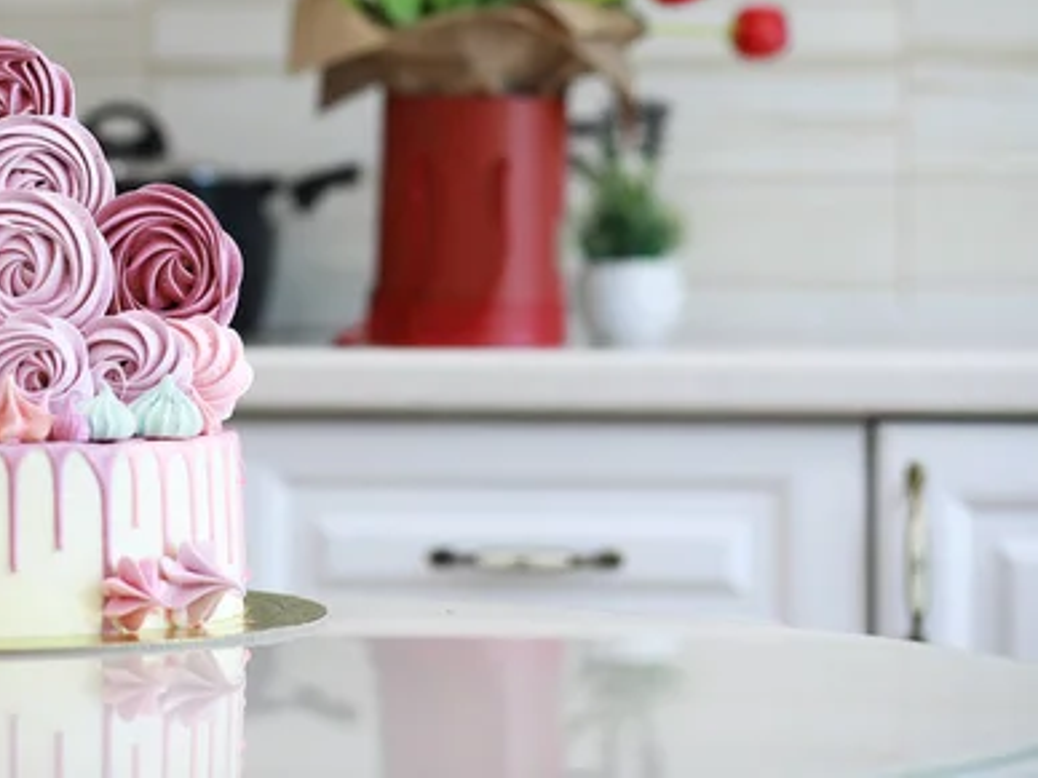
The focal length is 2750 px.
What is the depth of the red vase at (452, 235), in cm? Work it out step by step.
Edges: (465, 94), (465, 345)
Physical size ≈ 20.3 cm
Size in pixels = 345 - 94 = 251 px
Distance = focal length * physical size / size in pixels = 2750 * 20.3 / 251 = 222.4 cm
